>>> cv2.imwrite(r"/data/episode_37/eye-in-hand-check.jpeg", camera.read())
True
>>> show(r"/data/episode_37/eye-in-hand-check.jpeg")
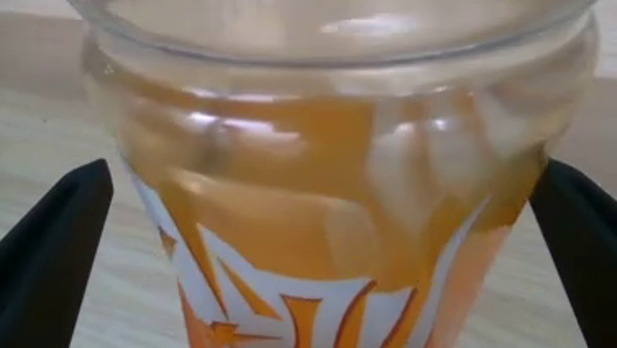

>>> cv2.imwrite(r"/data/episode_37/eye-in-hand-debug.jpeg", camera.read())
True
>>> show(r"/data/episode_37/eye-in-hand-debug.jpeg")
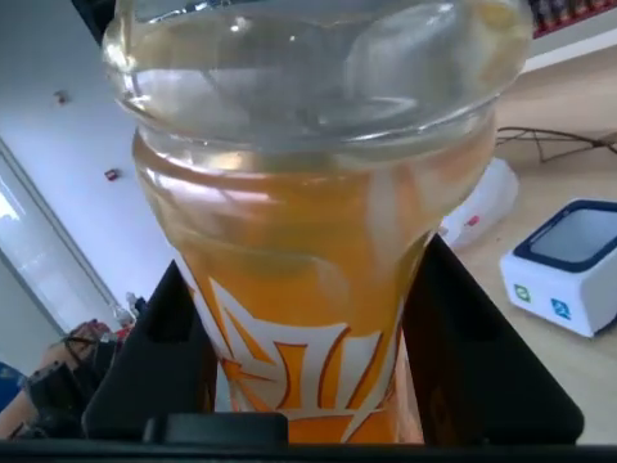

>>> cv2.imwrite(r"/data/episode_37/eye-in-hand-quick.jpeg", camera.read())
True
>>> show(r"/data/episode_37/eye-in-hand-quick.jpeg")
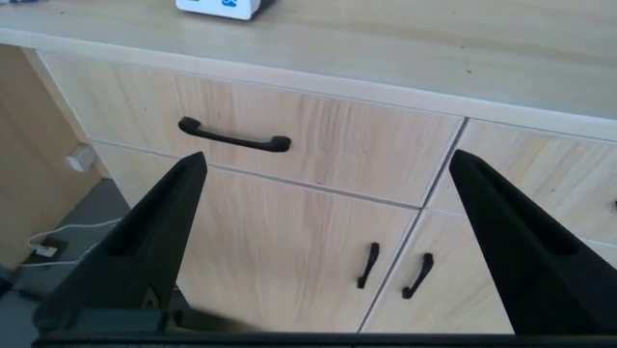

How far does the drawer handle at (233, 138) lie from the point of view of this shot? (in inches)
13.9

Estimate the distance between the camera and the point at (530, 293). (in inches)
3.1

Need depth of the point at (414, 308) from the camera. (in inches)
22.9

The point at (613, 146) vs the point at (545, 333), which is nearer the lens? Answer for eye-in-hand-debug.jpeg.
point at (545, 333)

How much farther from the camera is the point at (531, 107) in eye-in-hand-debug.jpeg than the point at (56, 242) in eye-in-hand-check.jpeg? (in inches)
29.5

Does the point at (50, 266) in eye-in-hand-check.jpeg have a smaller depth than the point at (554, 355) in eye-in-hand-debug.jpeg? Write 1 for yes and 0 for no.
1

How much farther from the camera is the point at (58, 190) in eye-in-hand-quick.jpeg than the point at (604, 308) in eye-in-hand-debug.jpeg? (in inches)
35.7

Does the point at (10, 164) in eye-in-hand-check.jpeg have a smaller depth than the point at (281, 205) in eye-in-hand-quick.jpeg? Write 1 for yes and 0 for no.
1

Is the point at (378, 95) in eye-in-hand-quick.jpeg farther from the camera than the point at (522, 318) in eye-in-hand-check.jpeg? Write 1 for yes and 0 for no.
1

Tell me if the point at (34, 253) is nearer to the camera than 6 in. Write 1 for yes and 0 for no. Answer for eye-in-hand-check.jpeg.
1

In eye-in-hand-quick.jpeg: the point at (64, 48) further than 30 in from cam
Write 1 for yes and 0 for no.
0

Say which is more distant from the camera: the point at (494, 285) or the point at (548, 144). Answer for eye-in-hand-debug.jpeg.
point at (548, 144)

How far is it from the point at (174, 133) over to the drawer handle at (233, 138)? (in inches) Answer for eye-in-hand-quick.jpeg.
3.4

